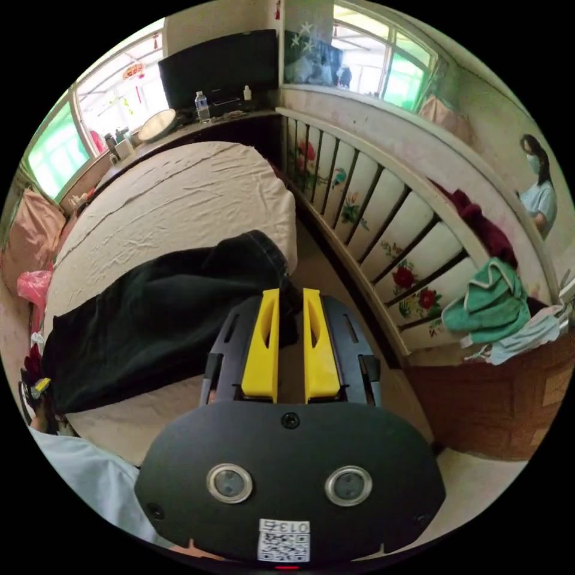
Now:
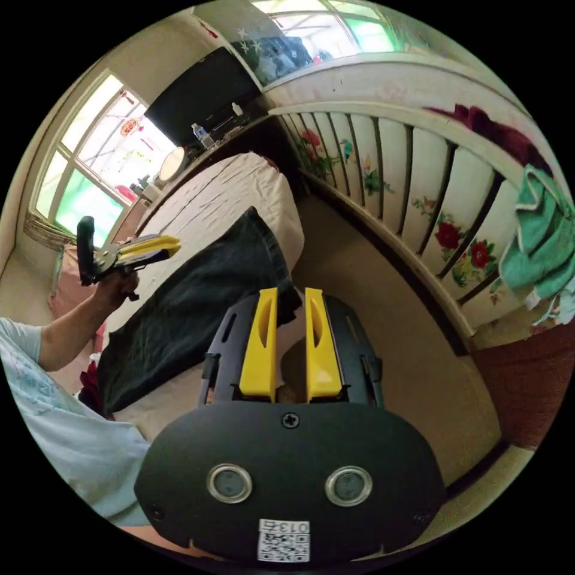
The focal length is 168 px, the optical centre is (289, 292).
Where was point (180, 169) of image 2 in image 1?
[163, 133]
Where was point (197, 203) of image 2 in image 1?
[181, 182]
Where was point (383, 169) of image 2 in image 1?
[366, 208]
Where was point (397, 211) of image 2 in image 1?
[364, 244]
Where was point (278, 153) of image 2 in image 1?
[266, 150]
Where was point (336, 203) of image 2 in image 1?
[305, 216]
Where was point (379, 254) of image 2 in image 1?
[333, 272]
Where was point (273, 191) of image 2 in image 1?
[280, 207]
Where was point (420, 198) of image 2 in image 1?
[390, 243]
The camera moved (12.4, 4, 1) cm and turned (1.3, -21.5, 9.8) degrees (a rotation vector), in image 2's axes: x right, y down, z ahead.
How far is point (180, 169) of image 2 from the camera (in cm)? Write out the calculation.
In image 1: (163, 133)
Lens distortion: too large to triangulate
Depth ≈ 102.2 cm
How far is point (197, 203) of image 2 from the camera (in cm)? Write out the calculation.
In image 1: (181, 182)
Lens distortion: too large to triangulate
Depth ≈ 56.6 cm
